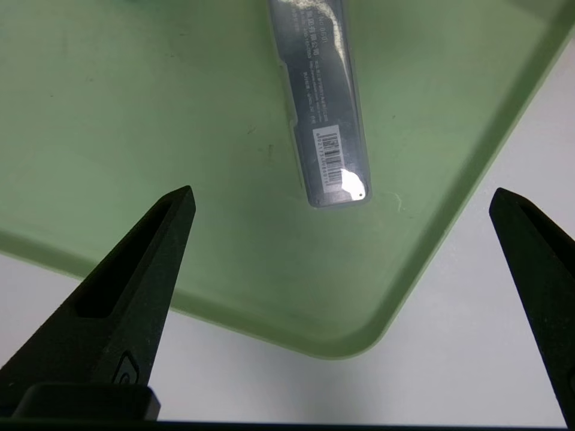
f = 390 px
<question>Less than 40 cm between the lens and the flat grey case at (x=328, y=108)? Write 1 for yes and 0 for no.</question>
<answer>1</answer>
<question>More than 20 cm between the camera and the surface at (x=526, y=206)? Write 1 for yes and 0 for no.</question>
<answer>0</answer>
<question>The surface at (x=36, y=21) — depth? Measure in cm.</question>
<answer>Approximately 19.2 cm.</answer>
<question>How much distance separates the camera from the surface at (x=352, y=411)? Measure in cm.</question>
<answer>Approximately 29.0 cm.</answer>
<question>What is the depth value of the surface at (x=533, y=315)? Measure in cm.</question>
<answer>Approximately 9.1 cm.</answer>
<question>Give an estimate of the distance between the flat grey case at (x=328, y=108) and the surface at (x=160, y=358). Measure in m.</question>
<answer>Approximately 0.207 m.</answer>
